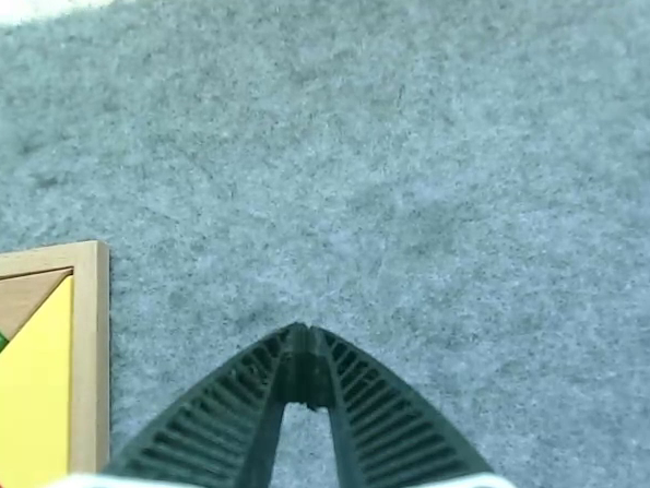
- the point at (x=595, y=384) depth estimate: 16.2 cm
- the point at (x=551, y=132) distance to camera: 18.8 cm
- the point at (x=433, y=323) depth (from camera): 17.4 cm
- the point at (x=35, y=83)/the point at (x=519, y=129) farther from lens: the point at (x=35, y=83)
- d(the point at (x=433, y=323), the point at (x=630, y=244)): 7.5 cm
- the point at (x=82, y=39) distance to camera: 23.4 cm
